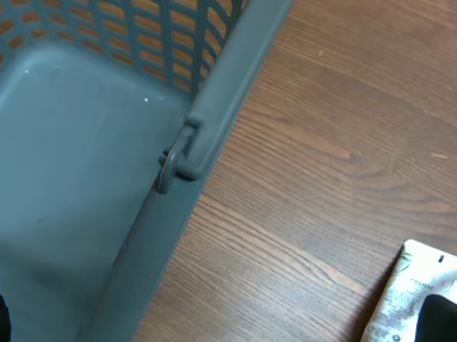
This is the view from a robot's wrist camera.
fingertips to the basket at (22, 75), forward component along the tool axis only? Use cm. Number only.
35.4
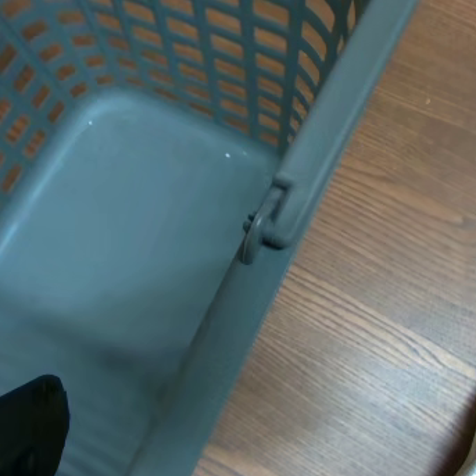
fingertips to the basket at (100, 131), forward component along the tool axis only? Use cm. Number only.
35.4
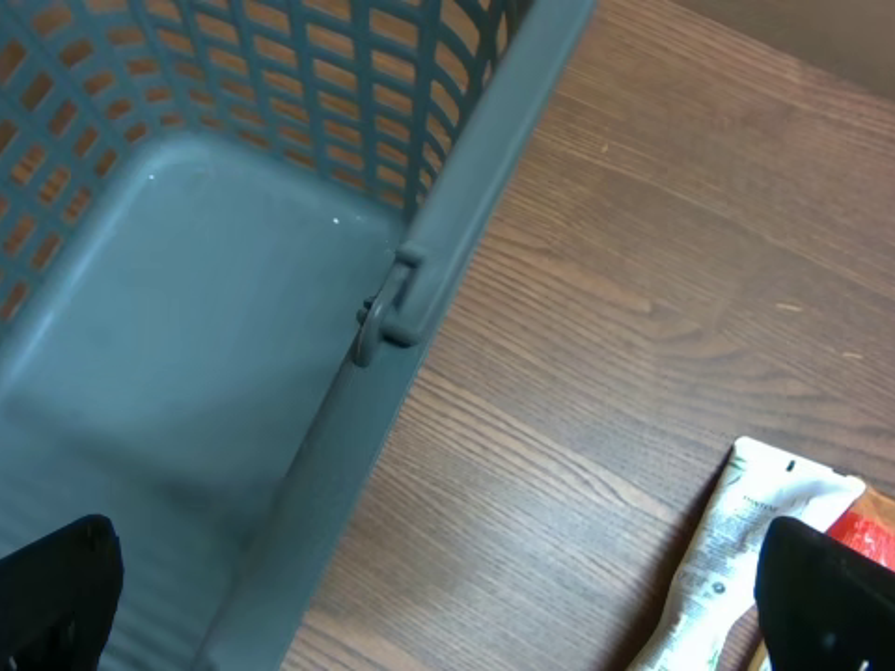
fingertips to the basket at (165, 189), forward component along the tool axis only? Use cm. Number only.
35.4
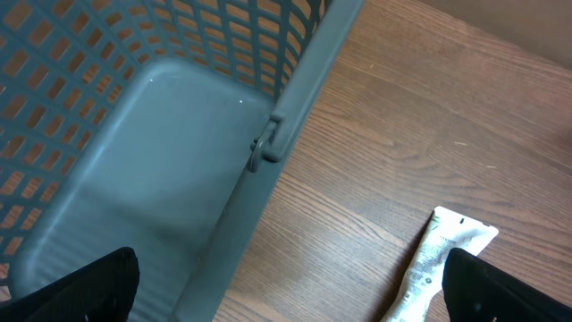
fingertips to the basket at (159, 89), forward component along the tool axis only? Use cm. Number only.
35.0
